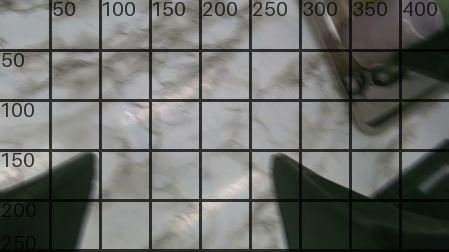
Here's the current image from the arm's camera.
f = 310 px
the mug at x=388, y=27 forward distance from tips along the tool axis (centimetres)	27.5
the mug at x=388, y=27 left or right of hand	right
